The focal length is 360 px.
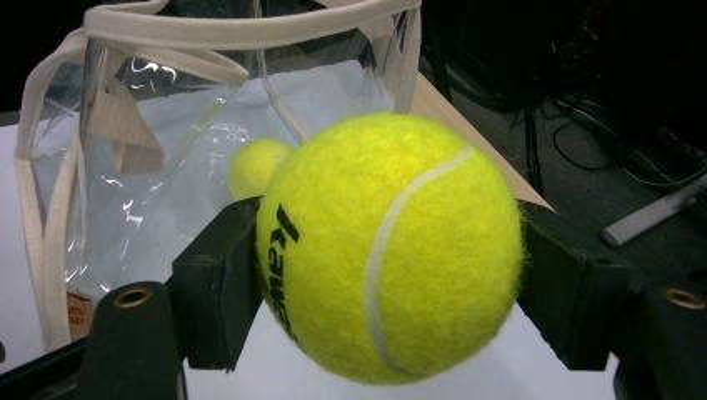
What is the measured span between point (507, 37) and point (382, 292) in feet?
5.45

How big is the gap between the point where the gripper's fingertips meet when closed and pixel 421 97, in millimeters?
427

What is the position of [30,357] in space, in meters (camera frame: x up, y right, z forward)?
(-0.104, -0.212, 0.237)

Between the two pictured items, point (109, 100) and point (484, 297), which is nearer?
point (484, 297)

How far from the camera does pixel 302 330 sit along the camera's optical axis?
2.92 inches

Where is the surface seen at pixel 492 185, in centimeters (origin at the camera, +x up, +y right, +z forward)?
(0.3, 2.9, 7.4)

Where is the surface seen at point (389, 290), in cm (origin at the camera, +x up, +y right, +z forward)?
(-1.7, 0.7, 6.5)

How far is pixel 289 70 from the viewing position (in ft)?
1.44

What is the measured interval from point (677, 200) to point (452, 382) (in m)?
1.54

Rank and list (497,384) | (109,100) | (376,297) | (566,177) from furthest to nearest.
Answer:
(566,177) → (497,384) → (109,100) → (376,297)

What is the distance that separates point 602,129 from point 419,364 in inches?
74.34

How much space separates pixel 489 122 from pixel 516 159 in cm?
21.1

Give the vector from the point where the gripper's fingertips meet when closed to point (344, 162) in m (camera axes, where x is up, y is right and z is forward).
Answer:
(0.014, -0.011, -0.042)

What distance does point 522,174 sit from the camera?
1369 mm

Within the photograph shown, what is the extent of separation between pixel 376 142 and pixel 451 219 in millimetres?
21

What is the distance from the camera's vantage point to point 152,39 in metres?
0.13

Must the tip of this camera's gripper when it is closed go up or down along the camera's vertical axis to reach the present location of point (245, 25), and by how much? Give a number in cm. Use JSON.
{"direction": "up", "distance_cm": 6.8}

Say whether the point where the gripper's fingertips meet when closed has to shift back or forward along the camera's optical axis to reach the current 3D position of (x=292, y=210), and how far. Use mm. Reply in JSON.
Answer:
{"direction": "back", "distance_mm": 40}

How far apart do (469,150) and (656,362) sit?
0.05 metres

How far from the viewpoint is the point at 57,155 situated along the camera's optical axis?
327 mm

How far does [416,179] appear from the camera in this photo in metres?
0.07

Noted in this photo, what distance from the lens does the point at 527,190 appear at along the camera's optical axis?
42.8 cm

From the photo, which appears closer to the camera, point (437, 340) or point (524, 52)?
point (437, 340)

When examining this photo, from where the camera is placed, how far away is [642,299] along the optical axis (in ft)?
0.20

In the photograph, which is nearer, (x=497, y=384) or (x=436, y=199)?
(x=436, y=199)

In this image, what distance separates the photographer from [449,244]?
0.218 feet

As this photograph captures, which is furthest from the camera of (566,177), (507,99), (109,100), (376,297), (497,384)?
(507,99)
